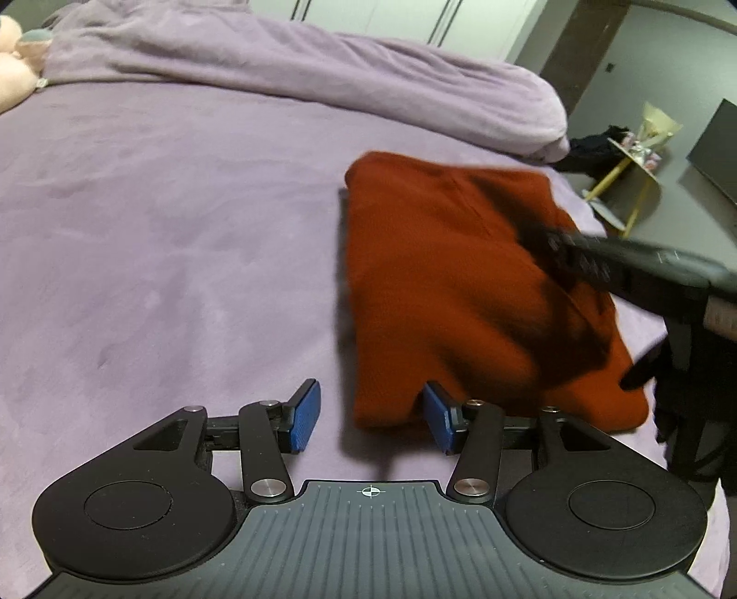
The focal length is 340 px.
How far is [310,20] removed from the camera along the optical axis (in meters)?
1.427

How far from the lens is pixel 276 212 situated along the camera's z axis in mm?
301

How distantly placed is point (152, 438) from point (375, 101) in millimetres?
650

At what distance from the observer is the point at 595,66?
2.026 meters

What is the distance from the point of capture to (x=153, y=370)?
0.548 ft

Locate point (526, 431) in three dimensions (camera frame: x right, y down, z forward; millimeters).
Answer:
(46, 37, 89)

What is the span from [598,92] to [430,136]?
274.6 centimetres

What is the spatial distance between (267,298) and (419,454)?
0.142 meters

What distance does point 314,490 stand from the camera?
2.44 inches

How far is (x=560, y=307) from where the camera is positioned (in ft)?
0.542

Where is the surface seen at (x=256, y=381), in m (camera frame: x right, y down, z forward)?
(-0.065, 0.044, 0.187)

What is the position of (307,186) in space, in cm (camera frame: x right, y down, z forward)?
(-6.7, -12.5, 34.6)

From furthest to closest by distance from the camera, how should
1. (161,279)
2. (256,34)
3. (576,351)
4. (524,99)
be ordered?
(524,99)
(256,34)
(161,279)
(576,351)

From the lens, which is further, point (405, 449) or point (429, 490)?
point (405, 449)

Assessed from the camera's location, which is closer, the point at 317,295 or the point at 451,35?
the point at 317,295

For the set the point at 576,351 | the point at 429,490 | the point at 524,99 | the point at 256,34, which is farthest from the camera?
the point at 524,99

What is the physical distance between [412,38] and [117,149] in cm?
190.2

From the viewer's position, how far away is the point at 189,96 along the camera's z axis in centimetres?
44.3

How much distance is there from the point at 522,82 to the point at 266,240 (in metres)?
0.855

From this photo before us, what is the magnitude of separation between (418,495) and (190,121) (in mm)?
507

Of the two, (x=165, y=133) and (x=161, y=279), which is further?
(x=165, y=133)

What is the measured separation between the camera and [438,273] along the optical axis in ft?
0.583

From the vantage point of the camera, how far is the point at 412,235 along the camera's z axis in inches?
7.70
